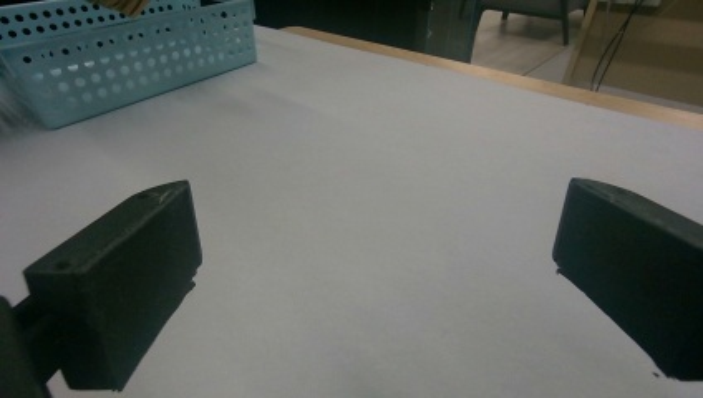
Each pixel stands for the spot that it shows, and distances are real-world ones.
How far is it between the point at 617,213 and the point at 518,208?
7.52 inches

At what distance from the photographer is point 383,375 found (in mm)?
162

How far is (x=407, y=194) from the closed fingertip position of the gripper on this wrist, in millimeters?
159

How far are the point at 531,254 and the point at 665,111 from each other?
0.338 meters

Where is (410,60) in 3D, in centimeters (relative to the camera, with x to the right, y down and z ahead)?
(9.1, -21.0, 54.8)

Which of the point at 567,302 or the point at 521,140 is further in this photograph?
the point at 521,140

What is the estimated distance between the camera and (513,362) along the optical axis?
0.165 meters

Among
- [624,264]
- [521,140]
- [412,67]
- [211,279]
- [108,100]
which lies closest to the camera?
[624,264]

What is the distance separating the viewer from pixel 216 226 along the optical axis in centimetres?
24.5

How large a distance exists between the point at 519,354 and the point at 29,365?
0.180 m

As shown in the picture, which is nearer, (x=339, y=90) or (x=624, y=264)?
(x=624, y=264)

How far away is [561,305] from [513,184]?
0.110 m

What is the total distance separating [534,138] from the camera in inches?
12.96

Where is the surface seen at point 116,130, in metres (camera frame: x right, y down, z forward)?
(-0.233, -0.068, 0.357)

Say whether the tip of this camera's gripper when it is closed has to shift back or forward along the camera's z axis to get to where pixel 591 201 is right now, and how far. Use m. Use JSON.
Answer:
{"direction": "back", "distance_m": 0.035}

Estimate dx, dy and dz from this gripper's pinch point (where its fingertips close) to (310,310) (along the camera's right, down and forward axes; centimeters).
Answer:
(-3.0, 5.3, 7.8)

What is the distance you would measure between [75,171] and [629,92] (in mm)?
1597

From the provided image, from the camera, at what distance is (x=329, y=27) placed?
130.2cm

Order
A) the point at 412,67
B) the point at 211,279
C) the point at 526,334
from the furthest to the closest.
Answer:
the point at 412,67 → the point at 211,279 → the point at 526,334

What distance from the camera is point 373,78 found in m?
0.458

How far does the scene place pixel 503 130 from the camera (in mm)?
342

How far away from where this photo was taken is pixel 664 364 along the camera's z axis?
0.211ft

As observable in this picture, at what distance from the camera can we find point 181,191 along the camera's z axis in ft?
0.257

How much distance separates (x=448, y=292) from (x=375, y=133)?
187 mm

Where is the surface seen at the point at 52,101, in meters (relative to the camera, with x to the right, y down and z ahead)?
(-0.290, -0.094, 0.347)

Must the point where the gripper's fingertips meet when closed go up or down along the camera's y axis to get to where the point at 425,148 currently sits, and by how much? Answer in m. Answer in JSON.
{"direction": "up", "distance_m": 0.051}

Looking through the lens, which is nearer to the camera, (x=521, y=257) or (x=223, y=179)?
(x=521, y=257)
